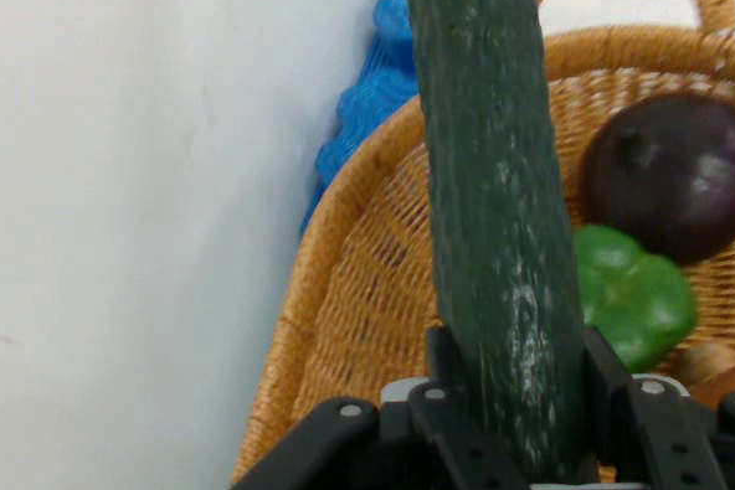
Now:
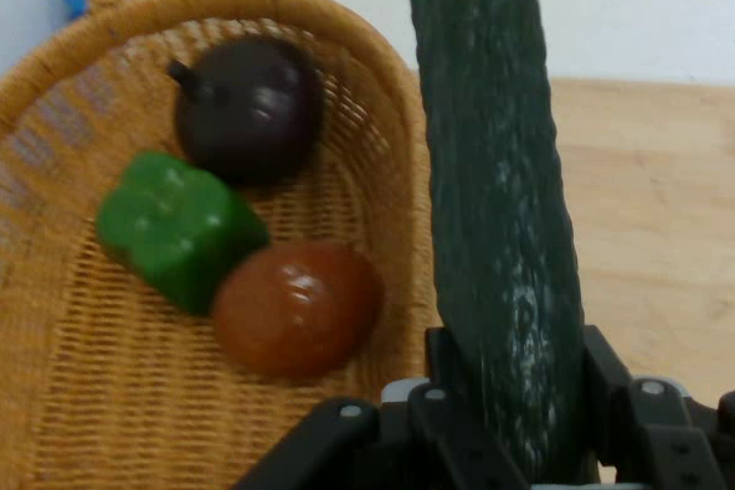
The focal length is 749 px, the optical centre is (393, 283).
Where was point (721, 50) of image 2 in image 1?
out of view
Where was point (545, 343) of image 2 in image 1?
moved
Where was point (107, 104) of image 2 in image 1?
hidden
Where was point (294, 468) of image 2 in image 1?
on the gripper
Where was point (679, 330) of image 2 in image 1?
out of view
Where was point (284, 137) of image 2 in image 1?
[729, 217]
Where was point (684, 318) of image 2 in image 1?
out of view
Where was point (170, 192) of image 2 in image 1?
[615, 276]
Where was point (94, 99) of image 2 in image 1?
hidden
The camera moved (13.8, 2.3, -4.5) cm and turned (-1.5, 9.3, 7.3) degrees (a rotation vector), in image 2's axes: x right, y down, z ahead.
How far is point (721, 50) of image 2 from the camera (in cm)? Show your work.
In image 1: out of view, so can't triangulate
Estimated depth ~ 42.3 cm
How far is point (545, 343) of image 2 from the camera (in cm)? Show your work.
In image 1: it moved, so can't triangulate
Estimated depth ~ 16.5 cm
